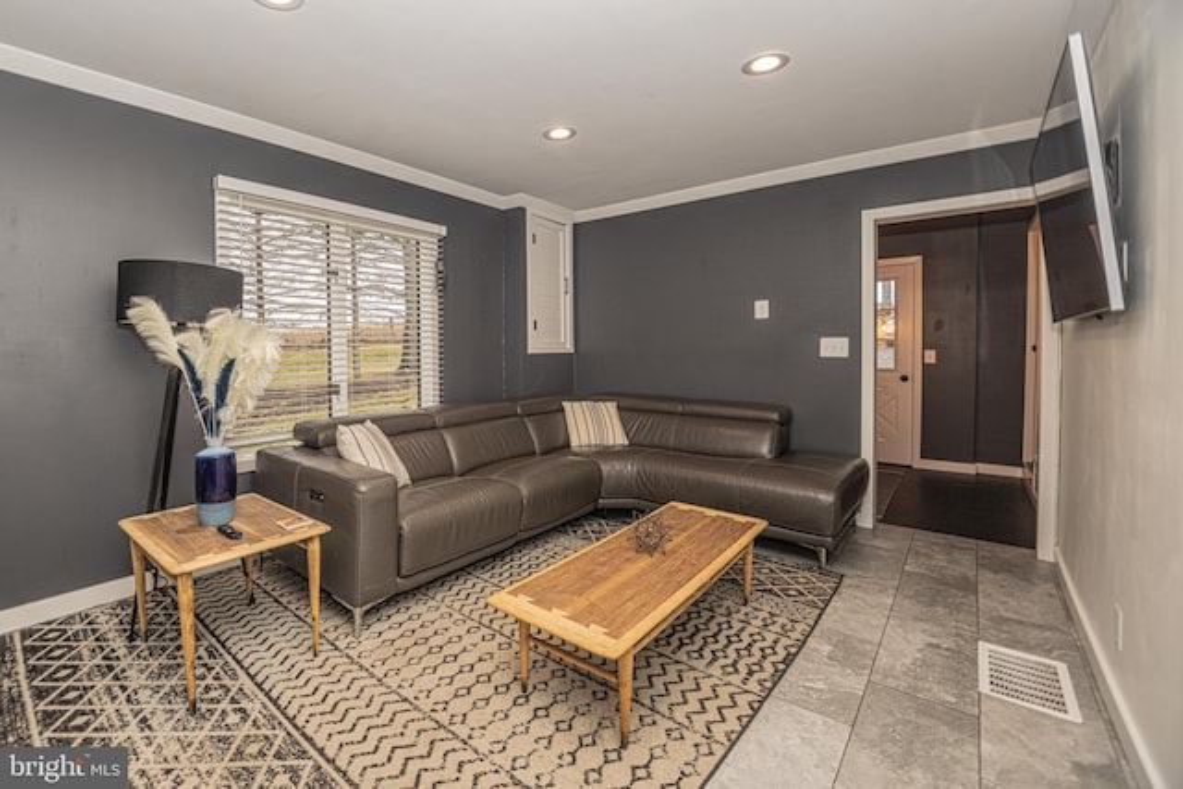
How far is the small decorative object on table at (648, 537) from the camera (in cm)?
236.8
